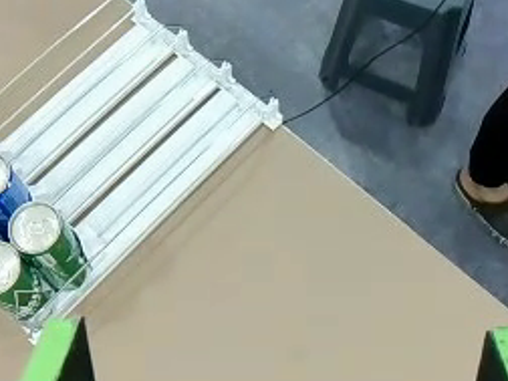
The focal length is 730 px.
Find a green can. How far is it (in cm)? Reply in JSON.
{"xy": [47, 242], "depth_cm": 64.1}
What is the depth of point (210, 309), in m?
0.752
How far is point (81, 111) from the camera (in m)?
0.857
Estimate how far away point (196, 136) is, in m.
0.842
